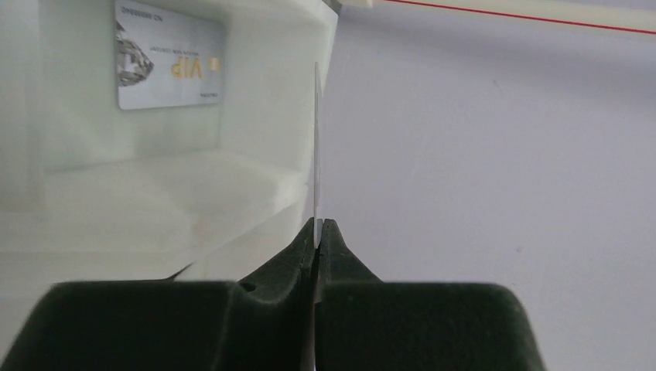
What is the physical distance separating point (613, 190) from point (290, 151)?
328 millimetres

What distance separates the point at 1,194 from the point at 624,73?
1.585 feet

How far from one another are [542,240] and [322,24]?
30.7 centimetres

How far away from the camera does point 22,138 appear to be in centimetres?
10.3

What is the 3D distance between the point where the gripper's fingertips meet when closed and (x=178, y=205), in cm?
7.1

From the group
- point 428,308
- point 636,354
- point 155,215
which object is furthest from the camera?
point 636,354

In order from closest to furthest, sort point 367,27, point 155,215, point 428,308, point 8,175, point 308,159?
point 428,308 < point 8,175 < point 155,215 < point 308,159 < point 367,27

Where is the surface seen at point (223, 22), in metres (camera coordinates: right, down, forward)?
(-0.077, -0.113, 0.233)

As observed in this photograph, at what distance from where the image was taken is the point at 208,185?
0.630 feet

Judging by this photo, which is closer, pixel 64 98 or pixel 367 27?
pixel 64 98

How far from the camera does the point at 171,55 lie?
19.8 centimetres

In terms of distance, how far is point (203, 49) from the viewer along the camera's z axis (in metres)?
0.223

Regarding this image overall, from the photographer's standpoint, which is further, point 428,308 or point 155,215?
point 155,215

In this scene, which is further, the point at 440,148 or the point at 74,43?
the point at 440,148

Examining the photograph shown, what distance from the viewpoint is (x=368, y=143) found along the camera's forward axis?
0.410m

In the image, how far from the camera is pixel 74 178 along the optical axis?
155mm

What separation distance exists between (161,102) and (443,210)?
299mm

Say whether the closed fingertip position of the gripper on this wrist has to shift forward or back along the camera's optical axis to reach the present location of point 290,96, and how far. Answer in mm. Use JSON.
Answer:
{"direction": "forward", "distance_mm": 88}

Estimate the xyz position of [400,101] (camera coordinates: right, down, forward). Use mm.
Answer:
(80, -100, 406)

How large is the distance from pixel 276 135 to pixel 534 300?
1.012 feet

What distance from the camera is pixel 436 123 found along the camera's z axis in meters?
0.392

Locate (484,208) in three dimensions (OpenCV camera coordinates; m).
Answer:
(0.165, 0.027, 0.366)

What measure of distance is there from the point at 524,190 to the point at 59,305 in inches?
15.71

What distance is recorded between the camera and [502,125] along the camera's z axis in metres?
0.372

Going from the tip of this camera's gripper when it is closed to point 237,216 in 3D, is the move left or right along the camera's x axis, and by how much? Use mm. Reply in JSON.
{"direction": "left", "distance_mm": 42}

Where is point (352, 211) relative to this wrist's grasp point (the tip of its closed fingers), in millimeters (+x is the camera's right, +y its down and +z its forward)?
(28, 14, 256)

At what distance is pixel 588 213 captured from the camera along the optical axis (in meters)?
0.339
